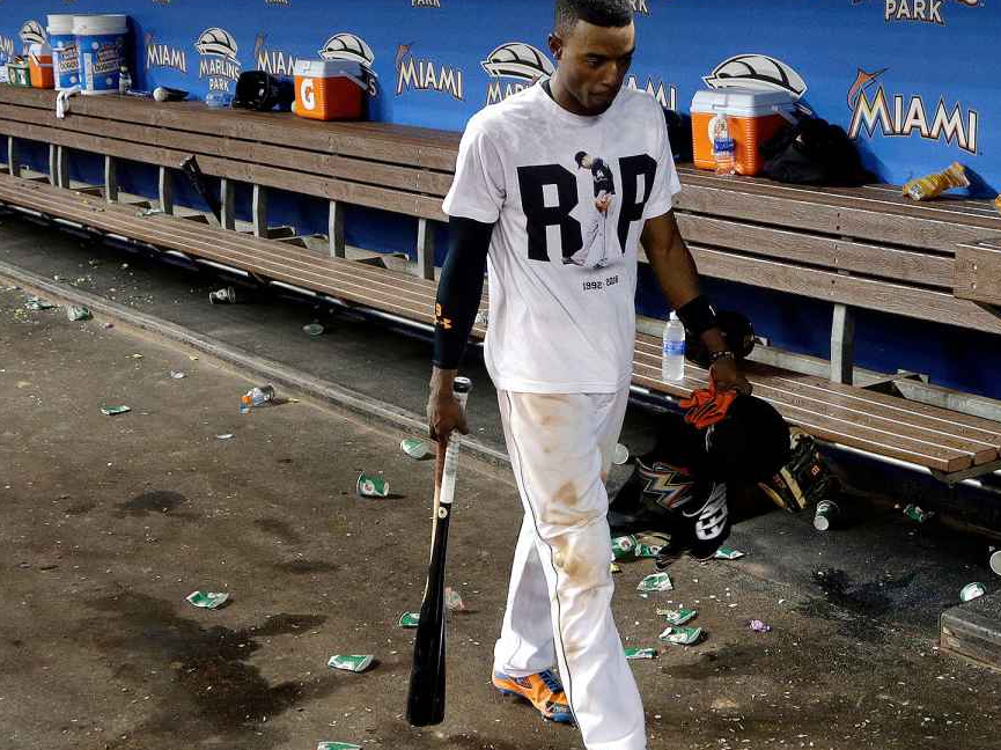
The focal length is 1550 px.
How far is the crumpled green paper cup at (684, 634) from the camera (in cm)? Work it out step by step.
Edges: (658, 636), (705, 636)
True size ≈ 15.4 cm
Size in the image = 705 − 658 = 47 px
Distance = focal length × true size / size in the image = 1550 × 15.4 / 47 = 507.9 cm
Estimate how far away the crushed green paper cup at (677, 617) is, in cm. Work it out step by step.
Edges: (661, 618), (698, 613)
True size ≈ 12.5 cm
Size in the image = √((698 − 661)² + (618 − 613)²) = 37 px
Distance = focal length × true size / size in the image = 1550 × 12.5 / 37 = 523.6 cm
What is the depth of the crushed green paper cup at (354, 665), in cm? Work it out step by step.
Edges: (327, 664), (374, 664)
True size ≈ 14.7 cm
Size in the image = 374 − 327 = 47 px
Distance = focal length × true size / size in the image = 1550 × 14.7 / 47 = 484.8 cm
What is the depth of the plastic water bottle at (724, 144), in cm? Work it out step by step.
Edges: (719, 113), (726, 175)
True size ≈ 27.3 cm
Size in the image = √((726 − 719)² + (175 − 113)²) = 62 px
Distance = focal length × true size / size in the image = 1550 × 27.3 / 62 = 682.5 cm
